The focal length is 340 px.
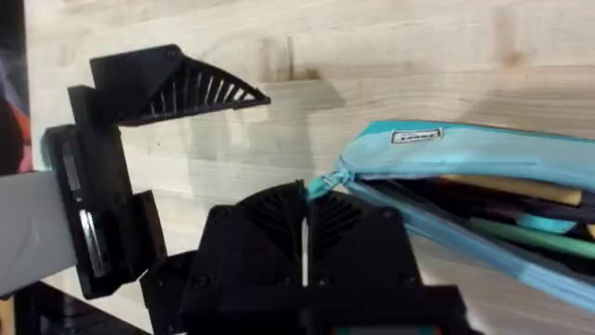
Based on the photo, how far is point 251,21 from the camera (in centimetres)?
37.6

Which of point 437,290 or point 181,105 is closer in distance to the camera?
point 437,290

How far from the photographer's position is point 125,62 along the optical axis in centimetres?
19.7

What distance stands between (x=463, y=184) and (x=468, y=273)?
3.83 inches

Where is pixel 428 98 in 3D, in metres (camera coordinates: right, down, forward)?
(0.108, -0.055, 0.290)

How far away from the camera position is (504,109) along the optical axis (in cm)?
26.3

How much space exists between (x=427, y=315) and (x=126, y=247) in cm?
18.1

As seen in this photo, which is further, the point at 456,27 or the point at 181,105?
the point at 456,27

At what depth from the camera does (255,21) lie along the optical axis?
0.374 meters

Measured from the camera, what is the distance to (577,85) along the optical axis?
0.240 m

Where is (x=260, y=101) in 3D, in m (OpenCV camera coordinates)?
(-0.028, -0.041, 0.230)

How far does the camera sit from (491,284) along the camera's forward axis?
27.5cm

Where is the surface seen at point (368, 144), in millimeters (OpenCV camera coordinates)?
(46, -12, 233)

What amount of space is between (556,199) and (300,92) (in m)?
0.232

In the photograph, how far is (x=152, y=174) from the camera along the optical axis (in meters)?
0.471

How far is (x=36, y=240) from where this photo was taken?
0.569 ft

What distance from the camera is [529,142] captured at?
21.6 cm

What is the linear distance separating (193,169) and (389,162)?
0.290 meters

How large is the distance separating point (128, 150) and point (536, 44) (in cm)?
49.5

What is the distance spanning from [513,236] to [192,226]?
0.353 meters

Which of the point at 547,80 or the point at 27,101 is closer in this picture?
the point at 547,80

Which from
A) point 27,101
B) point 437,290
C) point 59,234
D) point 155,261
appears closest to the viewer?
point 437,290

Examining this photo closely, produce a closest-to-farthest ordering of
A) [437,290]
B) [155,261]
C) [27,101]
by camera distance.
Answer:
1. [437,290]
2. [155,261]
3. [27,101]
